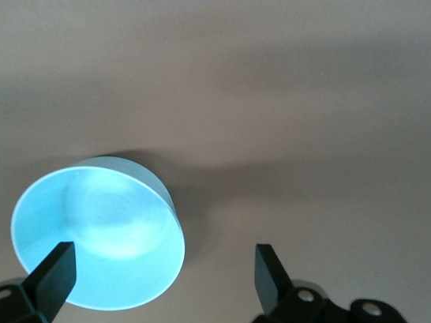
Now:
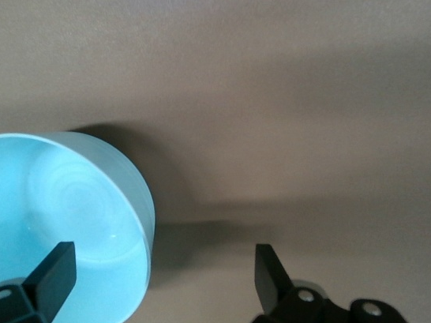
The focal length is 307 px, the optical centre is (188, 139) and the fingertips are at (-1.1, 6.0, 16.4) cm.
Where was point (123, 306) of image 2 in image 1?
[157, 283]
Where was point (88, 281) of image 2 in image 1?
[122, 268]
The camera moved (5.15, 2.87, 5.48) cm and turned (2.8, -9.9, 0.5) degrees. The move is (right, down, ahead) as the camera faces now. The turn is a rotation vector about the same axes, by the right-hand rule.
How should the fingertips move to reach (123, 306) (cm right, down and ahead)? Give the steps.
Same point in image 1: (157, 283)
Lens distortion: small
With the camera's turn undone = (157, 283) rotated by (-2.8, 9.9, -0.5) degrees = (211, 301)
Shift in x = 211 - 123 = 88 px
Pixels from centre = 211 - 188 = 23 px
Depth = (focal length * move right - pixels from centre * move ahead) / shift = (307 * 5.15 - 23 * 5.48) / 88 = (1581.05 - 126.04) / 88 = 1455.01 / 88 = 16.5 cm
Right of the camera = (x - centre x) * depth / focal length = (123 - 188) * 16.5 / 307 = -3.5 cm
Down from the camera = (y - centre y) * depth / focal length = (306 - 139) * 16.5 / 307 = 9.0 cm
From the fingertips = (right, down, depth) - fingertips = (-3.5, 9.0, 16.5) - (-1.1, 6.0, 16.4) = (-2.4, 3.0, 0.1) cm
Between the fingers? no
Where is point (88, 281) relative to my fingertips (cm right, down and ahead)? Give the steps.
Same point in image 1: (122, 268)
Lens distortion: small
With the camera's turn undone = (122, 268) rotated by (-2.8, 9.9, -0.5) degrees = (176, 283)
Shift in x = 176 - 88 = 88 px
Pixels from centre = 176 - 188 = -12 px
Depth = (focal length * move right - pixels from centre * move ahead) / shift = (307 * 5.15 - (-12) * 5.48) / 88 = (1581.05 - (-65.76)) / 88 = 1646.81 / 88 = 18.7 cm
Right of the camera = (x - centre x) * depth / focal length = (88 - 188) * 18.7 / 307 = -6.1 cm
Down from the camera = (y - centre y) * depth / focal length = (281 - 139) * 18.7 / 307 = 8.6 cm
From the fingertips = (right, down, depth) - fingertips = (-6.1, 8.6, 18.7) - (-1.1, 6.0, 16.4) = (-5.0, 2.6, 2.3) cm
Between the fingers? no
